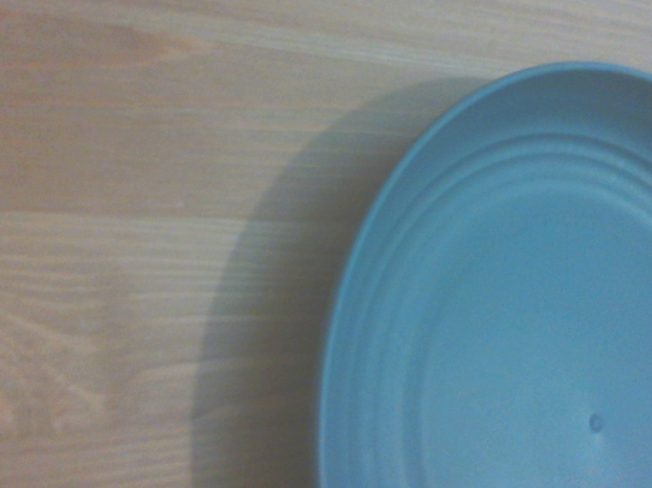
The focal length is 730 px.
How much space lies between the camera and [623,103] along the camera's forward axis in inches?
8.63

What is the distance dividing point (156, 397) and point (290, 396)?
0.107ft

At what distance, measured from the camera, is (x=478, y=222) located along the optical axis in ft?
0.676

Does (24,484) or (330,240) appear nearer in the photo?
(24,484)

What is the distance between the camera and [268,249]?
18.3 centimetres

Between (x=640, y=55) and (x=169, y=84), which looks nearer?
(x=169, y=84)

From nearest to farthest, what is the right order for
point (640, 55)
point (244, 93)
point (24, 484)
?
1. point (24, 484)
2. point (244, 93)
3. point (640, 55)

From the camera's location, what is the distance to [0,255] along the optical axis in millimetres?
156

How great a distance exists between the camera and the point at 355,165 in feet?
0.654

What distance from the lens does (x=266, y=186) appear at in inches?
7.33

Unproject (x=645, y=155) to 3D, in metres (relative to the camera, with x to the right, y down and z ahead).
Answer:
(0.102, -0.028, 0.232)

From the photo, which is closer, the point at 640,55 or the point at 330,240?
the point at 330,240

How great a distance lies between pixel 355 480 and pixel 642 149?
140 mm

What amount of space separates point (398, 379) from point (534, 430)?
0.046 meters

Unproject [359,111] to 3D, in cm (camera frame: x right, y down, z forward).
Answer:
(0.9, -3.7, 20.3)

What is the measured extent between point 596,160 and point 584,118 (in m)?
0.016

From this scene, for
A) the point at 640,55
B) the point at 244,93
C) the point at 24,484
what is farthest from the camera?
the point at 640,55

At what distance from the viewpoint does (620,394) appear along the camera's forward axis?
21.7 cm

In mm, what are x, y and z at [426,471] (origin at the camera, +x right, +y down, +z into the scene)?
(25, 57, 183)

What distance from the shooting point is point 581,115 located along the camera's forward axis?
218 millimetres

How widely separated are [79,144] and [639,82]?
0.157 metres

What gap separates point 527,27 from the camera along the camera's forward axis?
0.238 meters
